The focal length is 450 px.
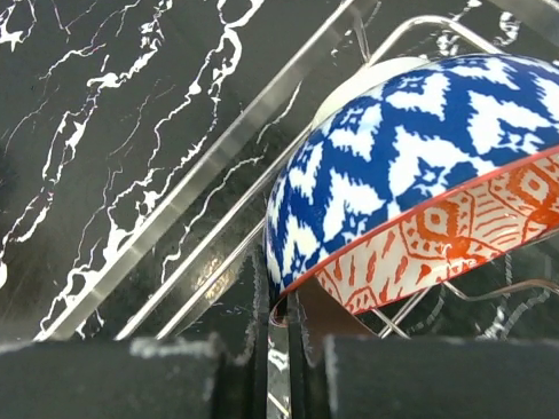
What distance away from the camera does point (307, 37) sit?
25.3cm

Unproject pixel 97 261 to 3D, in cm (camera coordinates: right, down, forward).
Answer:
(-10.5, 3.0, 26.0)

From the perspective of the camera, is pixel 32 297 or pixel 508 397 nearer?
pixel 508 397

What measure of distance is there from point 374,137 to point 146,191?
7.44 inches

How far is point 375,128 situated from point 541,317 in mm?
169

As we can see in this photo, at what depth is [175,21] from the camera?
0.889ft

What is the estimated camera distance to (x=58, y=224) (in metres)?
0.268

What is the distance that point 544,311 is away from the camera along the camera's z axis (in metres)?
0.212

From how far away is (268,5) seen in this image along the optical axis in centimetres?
26.1

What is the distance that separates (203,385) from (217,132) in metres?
0.222

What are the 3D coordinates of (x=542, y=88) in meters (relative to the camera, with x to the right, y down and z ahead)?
(0.056, -0.026, 0.094)

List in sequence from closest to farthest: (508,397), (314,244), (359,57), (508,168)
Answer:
(508,397) → (508,168) → (314,244) → (359,57)

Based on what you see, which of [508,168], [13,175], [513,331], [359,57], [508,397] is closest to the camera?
[508,397]

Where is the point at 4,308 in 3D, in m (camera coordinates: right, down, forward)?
(-0.164, 0.059, 0.267)

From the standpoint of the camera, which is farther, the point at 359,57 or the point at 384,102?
the point at 359,57

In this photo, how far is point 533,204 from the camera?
0.164 metres

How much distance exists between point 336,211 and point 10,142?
0.262m

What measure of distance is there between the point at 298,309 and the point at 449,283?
153mm

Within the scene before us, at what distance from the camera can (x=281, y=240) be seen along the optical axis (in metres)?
0.115

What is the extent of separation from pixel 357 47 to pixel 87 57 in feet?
0.549

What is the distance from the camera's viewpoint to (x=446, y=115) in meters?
0.092

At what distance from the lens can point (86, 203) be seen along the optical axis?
266mm

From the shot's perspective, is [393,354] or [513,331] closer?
[393,354]
